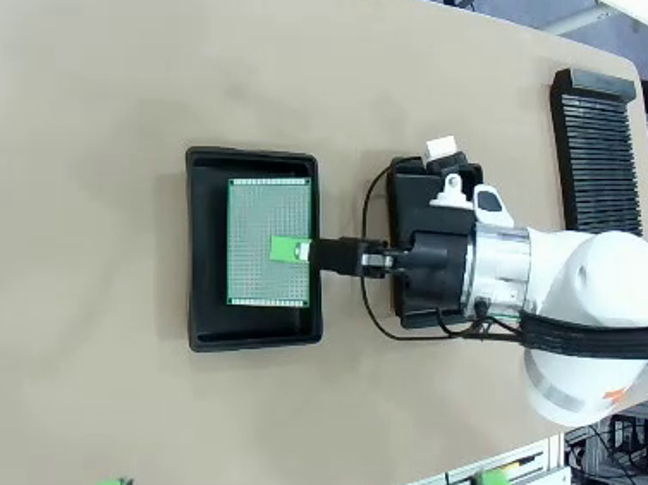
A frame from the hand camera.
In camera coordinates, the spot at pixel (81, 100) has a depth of 540 mm.
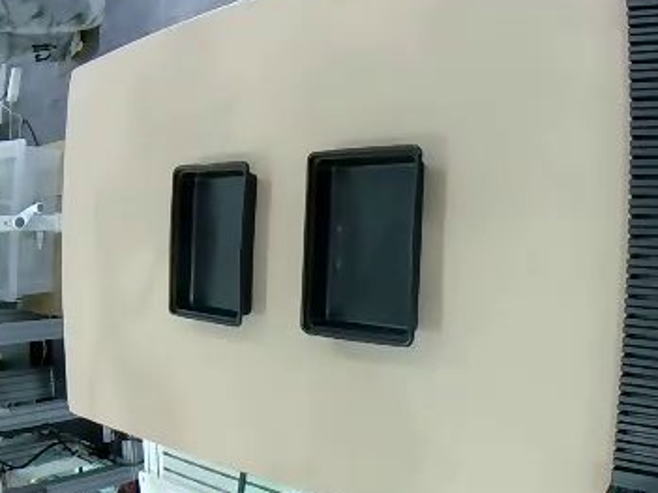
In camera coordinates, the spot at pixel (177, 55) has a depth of 907 mm.
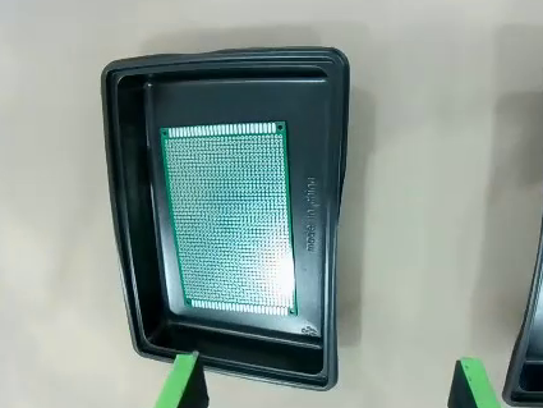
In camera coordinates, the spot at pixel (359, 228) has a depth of 254 mm.
